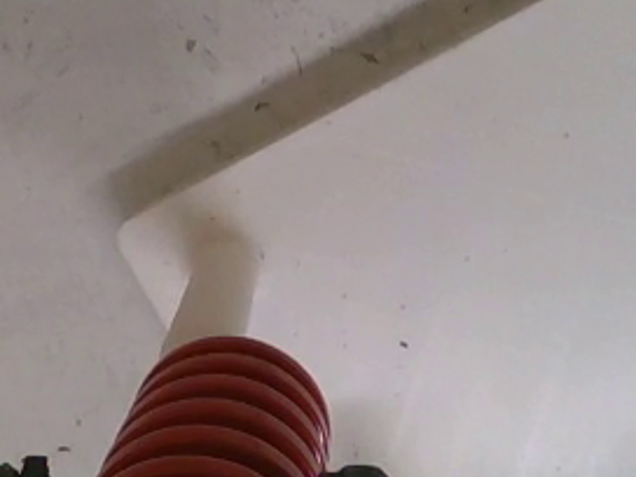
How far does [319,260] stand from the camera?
207 mm

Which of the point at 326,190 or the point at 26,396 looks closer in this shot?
the point at 326,190

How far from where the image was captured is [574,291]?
20.8 cm

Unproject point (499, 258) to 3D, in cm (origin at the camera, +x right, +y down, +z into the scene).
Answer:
(3.9, 0.4, 20.7)

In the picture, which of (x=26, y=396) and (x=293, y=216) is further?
(x=26, y=396)

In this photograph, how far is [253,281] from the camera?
196 millimetres

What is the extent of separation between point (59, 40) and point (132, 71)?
0.060 ft

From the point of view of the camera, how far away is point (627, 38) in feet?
0.637

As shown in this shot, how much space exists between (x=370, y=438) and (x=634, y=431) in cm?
5.8

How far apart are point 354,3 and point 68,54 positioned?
2.60 inches

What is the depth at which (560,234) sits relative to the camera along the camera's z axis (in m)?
0.205

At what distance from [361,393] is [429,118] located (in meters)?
0.065

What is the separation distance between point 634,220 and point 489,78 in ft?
0.143

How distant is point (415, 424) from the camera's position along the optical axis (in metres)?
0.217

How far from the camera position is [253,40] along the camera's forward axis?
0.672 ft

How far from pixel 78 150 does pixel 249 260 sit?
0.050 m

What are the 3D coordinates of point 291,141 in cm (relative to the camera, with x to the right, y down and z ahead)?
(-0.6, -2.1, 20.1)

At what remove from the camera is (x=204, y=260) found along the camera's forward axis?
197mm

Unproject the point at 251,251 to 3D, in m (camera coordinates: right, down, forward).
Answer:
(-0.015, 0.003, 0.205)

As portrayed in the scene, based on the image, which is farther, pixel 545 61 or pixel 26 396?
pixel 26 396

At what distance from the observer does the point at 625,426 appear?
0.216 m
